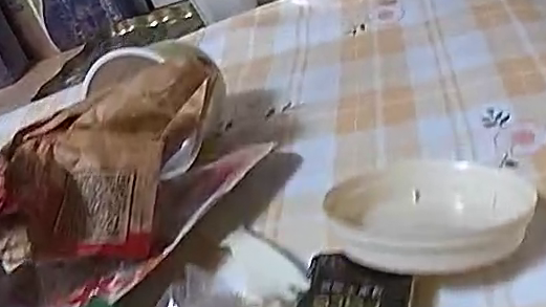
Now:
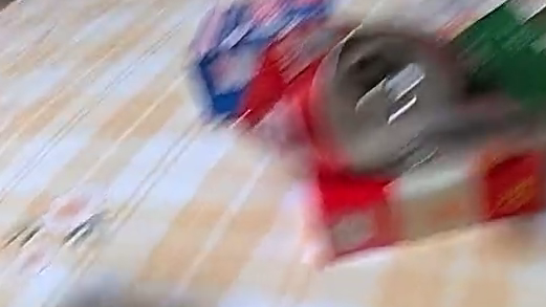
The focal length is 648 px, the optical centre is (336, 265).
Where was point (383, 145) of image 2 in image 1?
out of view
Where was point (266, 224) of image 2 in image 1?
out of view
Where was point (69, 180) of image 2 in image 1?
out of view
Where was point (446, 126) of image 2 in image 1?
out of view
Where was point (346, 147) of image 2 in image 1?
out of view
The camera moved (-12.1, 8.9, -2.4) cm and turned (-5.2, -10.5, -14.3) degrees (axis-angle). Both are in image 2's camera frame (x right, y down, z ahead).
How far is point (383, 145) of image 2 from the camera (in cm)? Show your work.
Match in image 1: out of view, so can't triangulate
Estimated depth ≈ 23.0 cm
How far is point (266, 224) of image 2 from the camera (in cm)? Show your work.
Match in image 1: out of view, so can't triangulate
Estimated depth ≈ 27.3 cm
